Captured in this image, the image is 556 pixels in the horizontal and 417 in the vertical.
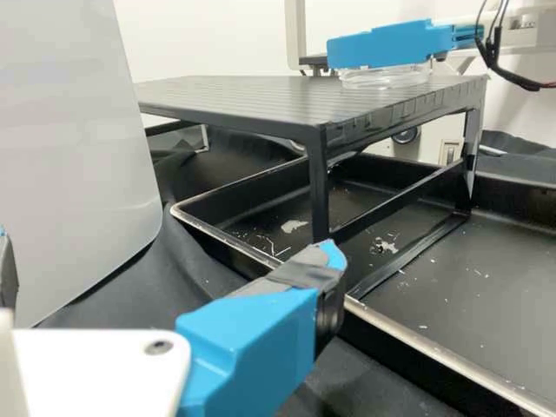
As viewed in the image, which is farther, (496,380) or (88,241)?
(88,241)

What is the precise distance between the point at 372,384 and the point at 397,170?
0.321 metres

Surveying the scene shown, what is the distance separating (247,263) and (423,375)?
0.160 metres

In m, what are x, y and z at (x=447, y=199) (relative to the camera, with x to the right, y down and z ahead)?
(0.200, -0.012, 0.455)

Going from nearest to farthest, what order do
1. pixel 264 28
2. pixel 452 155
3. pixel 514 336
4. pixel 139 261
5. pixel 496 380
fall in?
pixel 496 380 < pixel 514 336 < pixel 139 261 < pixel 452 155 < pixel 264 28

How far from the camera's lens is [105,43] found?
342 millimetres

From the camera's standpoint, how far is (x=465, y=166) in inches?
16.20

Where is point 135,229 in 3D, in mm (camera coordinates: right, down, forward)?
(-143, 20, 399)

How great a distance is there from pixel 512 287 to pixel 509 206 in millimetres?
125

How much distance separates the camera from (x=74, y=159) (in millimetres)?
328

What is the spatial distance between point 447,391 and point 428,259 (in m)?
0.164

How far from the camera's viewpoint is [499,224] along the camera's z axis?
409 millimetres

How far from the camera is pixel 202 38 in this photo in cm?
98.9

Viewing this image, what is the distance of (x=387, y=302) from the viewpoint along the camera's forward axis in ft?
1.024

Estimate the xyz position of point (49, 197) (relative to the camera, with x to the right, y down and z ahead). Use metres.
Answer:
(-0.180, -0.010, 0.312)

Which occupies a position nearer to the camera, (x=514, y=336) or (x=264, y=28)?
(x=514, y=336)

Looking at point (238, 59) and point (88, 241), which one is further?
point (238, 59)

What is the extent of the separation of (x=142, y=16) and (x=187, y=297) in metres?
0.855

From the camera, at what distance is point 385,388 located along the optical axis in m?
0.236

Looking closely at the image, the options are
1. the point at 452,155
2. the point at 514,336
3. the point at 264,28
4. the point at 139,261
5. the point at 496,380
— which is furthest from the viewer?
the point at 264,28

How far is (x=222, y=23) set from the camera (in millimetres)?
975

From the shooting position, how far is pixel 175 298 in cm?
33.7

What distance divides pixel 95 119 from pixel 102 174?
0.048m
